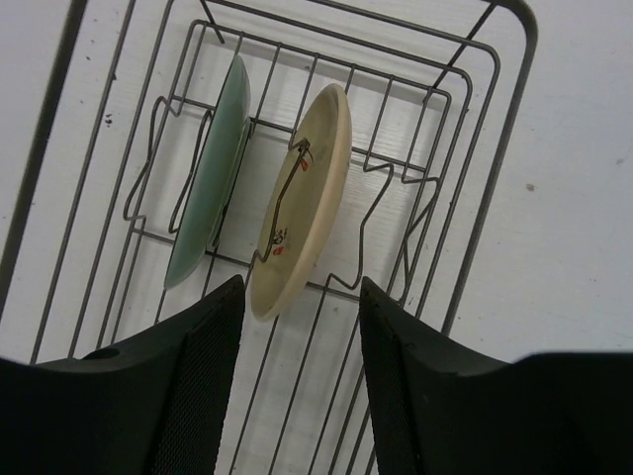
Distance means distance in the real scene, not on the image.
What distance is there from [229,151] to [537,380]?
0.639 ft

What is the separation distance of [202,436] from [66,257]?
30.6 centimetres

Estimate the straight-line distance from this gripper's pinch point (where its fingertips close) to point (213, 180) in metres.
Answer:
0.083

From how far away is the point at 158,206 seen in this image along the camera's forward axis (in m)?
0.328

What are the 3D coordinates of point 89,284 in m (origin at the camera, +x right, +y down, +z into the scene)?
(-0.196, 0.035, 0.330)

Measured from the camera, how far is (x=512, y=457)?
0.127 ft

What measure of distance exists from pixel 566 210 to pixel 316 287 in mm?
214

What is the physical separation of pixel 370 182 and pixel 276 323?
0.140 meters

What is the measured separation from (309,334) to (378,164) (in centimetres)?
15.2

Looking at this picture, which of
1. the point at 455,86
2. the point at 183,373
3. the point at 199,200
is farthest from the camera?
the point at 455,86

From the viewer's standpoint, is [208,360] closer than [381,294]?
Yes

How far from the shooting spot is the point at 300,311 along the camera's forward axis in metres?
0.325

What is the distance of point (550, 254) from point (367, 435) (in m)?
0.214

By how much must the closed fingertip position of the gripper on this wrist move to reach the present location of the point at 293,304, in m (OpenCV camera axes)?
(-0.013, 0.034, 0.175)

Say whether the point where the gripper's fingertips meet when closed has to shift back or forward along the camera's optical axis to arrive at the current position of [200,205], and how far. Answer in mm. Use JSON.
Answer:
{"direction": "forward", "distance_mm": 49}

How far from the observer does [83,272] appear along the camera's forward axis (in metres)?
0.332

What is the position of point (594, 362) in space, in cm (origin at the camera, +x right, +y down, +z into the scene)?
(2.5, 1.1, 3.4)

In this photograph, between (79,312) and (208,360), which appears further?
(79,312)

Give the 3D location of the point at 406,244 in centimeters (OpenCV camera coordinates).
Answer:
(7.3, 0.1, 31.9)

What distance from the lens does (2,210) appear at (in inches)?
13.14

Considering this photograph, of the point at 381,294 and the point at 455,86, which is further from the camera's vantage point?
the point at 455,86

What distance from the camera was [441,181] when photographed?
309 mm

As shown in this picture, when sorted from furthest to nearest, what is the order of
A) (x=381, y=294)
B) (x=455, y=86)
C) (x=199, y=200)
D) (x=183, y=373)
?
(x=455, y=86) > (x=199, y=200) > (x=381, y=294) > (x=183, y=373)

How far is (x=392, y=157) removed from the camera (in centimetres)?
31.8

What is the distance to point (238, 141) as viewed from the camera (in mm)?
218

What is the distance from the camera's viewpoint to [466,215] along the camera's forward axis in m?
0.317

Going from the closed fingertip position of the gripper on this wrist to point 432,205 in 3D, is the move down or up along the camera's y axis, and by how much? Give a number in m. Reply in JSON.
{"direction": "up", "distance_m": 0.047}
